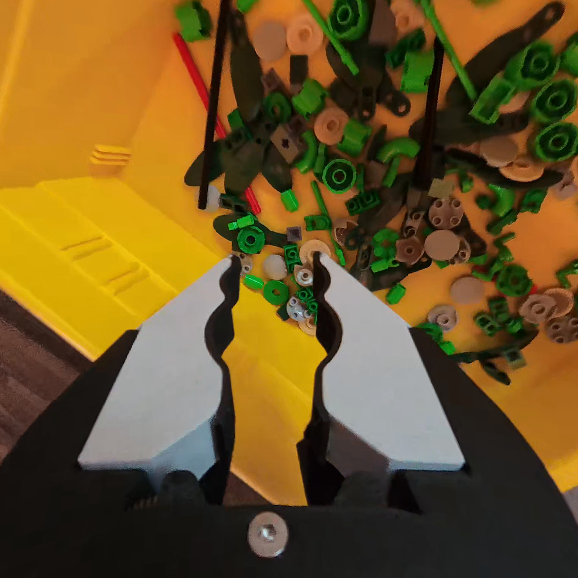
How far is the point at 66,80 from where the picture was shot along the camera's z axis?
0.474 feet

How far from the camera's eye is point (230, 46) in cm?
17.3

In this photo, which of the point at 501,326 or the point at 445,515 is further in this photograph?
the point at 501,326

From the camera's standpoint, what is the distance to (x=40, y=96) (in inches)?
5.49

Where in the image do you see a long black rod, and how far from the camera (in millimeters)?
[220, 62], 170 millimeters

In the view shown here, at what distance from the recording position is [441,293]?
19.2cm

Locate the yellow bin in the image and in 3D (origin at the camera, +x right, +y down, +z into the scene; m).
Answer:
(9, 62), at (-0.100, -0.081, 0.123)

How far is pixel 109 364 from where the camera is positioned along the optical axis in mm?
82

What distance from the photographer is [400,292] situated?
189 millimetres

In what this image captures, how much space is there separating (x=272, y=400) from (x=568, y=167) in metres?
0.165

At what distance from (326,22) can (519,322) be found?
0.170 metres

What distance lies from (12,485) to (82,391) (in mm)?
20

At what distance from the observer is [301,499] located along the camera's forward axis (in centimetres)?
13.9

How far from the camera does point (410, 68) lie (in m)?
0.147

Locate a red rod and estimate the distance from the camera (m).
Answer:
(195, 71), 0.176 m

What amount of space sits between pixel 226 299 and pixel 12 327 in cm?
160.6

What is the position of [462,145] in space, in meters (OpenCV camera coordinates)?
(0.078, -0.065, 0.161)

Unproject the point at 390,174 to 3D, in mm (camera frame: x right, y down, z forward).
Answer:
(48, -54, 170)
